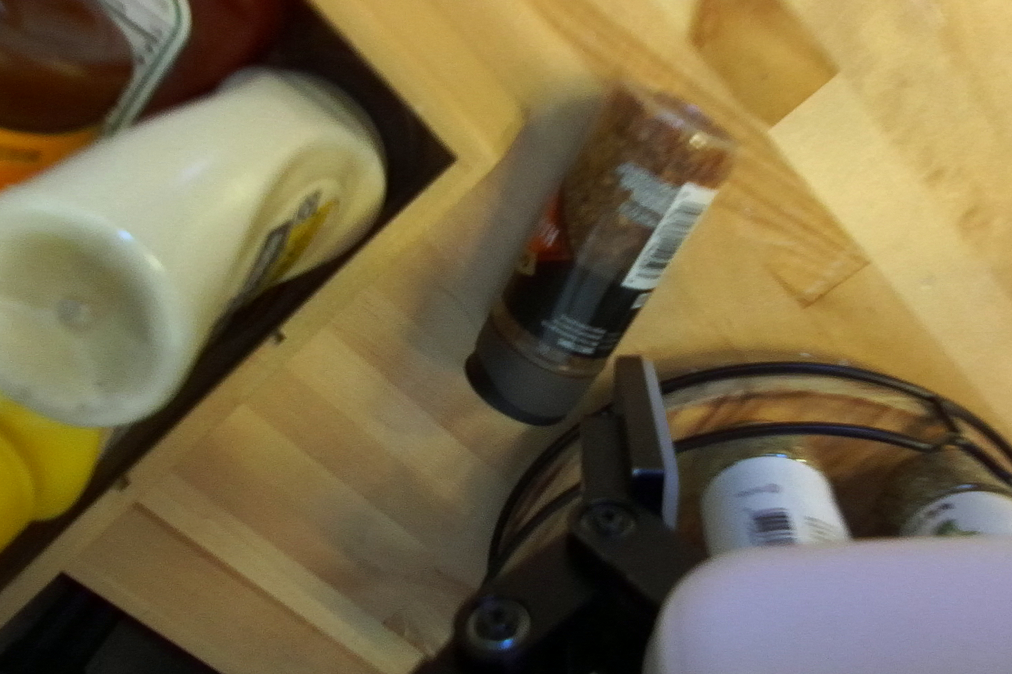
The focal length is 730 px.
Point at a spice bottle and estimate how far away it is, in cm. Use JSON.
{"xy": [650, 171], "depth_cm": 20.2}
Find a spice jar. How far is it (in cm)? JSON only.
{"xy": [765, 503], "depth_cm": 23.1}
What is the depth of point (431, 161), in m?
0.20
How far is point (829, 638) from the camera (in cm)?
7.1
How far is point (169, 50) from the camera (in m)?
0.18
